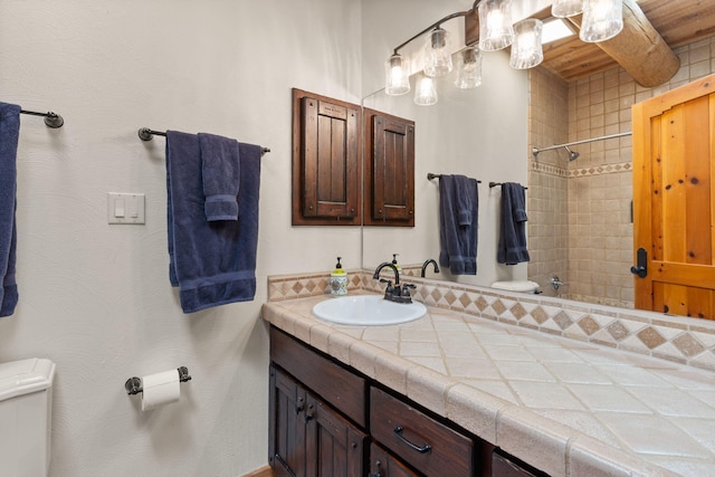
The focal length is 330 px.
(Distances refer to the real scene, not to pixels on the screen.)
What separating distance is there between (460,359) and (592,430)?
1.05ft

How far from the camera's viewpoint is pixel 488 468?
633 millimetres

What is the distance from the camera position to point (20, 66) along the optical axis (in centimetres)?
103

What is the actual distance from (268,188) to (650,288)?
1.40 m

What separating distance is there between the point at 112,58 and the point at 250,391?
1.41 m

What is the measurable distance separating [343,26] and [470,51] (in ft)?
2.62

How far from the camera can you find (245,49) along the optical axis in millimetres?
1453

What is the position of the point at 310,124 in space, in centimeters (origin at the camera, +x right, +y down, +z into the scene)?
(-23, -56, 162)

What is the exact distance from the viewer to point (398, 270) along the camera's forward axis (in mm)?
1559

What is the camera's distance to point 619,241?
0.93 m

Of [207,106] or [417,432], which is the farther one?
[207,106]

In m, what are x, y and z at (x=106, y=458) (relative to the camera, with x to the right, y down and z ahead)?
(-0.89, 0.78, 1.17)

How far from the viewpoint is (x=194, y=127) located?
133 cm

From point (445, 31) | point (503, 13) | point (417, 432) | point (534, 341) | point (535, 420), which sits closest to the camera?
point (535, 420)

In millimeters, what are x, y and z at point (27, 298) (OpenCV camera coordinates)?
(-1041, 190, 1043)

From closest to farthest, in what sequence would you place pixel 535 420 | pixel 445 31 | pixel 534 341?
pixel 535 420 < pixel 534 341 < pixel 445 31

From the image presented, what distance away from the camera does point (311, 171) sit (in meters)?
1.63

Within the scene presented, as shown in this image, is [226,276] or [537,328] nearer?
[537,328]

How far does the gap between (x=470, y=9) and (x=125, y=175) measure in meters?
1.48

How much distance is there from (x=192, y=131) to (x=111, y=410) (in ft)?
3.52

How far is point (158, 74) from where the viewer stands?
4.11 ft

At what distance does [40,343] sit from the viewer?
3.50 ft

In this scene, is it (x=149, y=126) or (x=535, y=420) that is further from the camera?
(x=149, y=126)
